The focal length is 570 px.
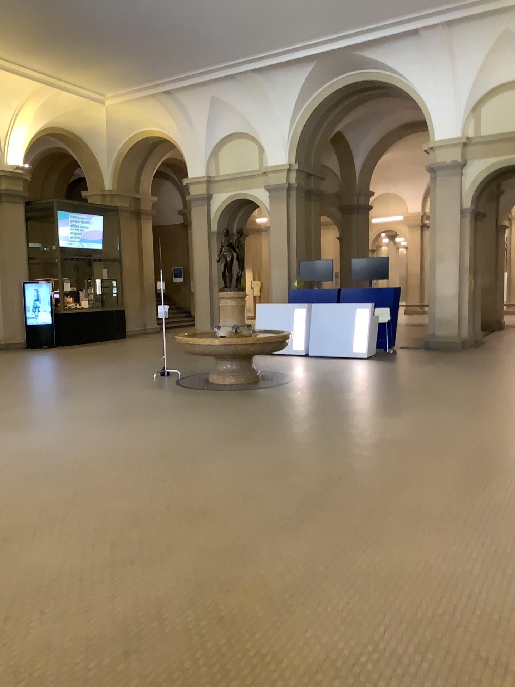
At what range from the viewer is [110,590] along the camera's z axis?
2988 mm

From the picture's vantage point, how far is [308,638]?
255 cm

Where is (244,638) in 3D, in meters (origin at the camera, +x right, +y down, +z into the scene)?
(-0.06, 1.36, 2.56)

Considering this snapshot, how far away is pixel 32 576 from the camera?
3141 mm

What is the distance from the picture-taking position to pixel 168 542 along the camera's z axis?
354 cm

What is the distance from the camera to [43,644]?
255 cm

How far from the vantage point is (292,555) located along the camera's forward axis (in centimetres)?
334

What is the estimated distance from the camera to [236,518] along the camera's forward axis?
387cm

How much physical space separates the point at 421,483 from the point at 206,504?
166 cm

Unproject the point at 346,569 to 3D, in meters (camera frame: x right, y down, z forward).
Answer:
(0.50, 1.30, 3.17)

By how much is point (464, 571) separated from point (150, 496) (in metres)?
2.26

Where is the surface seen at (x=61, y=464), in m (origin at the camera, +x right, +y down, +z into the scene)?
(-1.70, 1.12, 4.98)

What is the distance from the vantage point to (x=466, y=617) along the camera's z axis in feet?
8.82

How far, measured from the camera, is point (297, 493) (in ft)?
14.0
